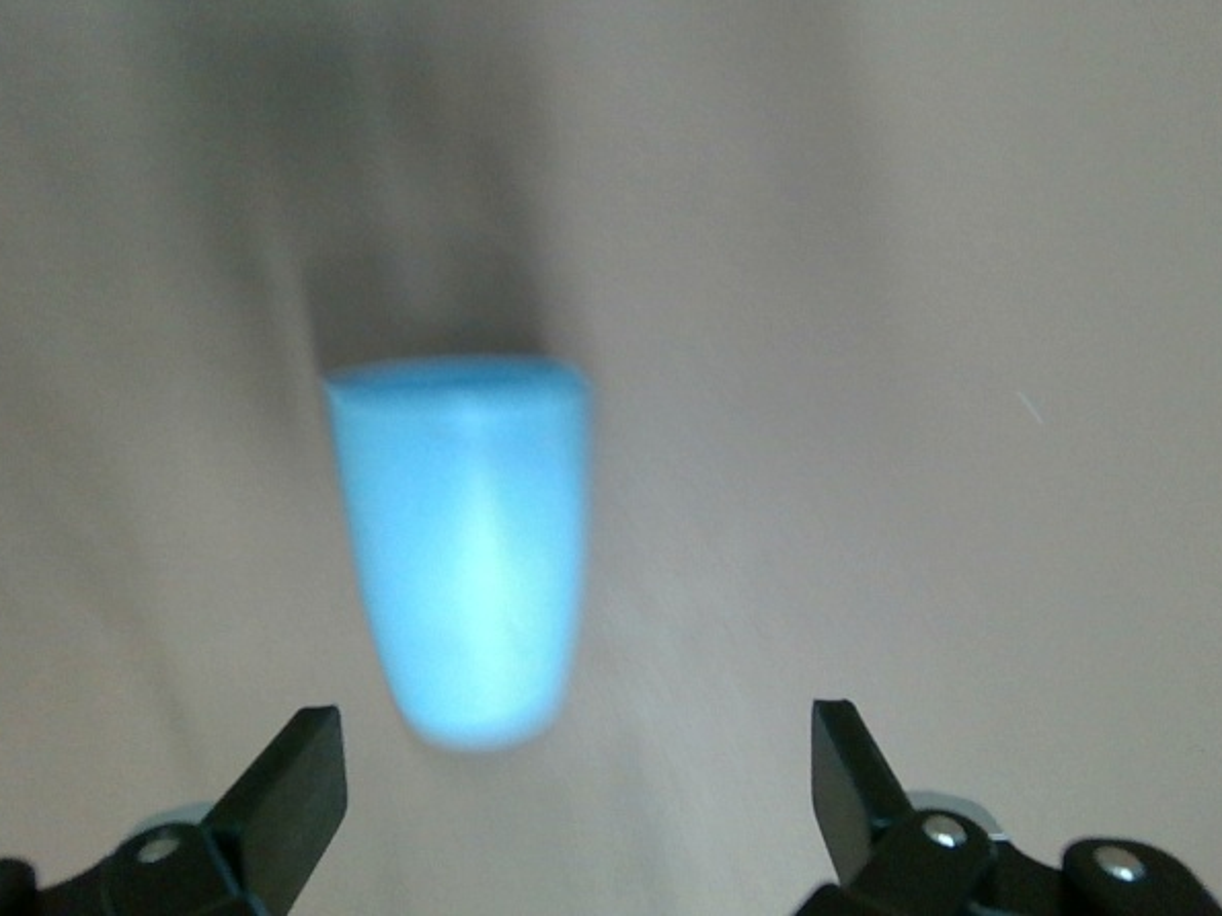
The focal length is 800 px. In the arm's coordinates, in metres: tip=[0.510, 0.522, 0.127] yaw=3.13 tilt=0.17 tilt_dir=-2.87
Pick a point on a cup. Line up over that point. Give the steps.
Cup: pixel (465, 557)
Where the gripper would land: (553, 613)
Offset right in the picture ~ -0.024 m
Offset up in the picture ~ 0.022 m
Picture right, in the arm's axes = (cos(yaw), sin(yaw)) = (cos(3.13), sin(3.13)) = (-1.000, 0.012)
Picture up, in the arm's axes = (-sin(yaw), cos(yaw)) = (-0.012, -1.000)
Move = offset right * picture right + offset up * picture up = -0.024 * (-1.000, 0.012) + 0.022 * (-0.012, -1.000) = (0.024, -0.022) m
New position = tip + move = (0.510, 0.522) + (0.024, -0.022) = (0.534, 0.500) m
Length of the move = sqrt(0.024**2 + (-0.022)**2) = 0.033 m
Lined up before the move (within 0.02 m)? 0.033 >= 0.02, so no
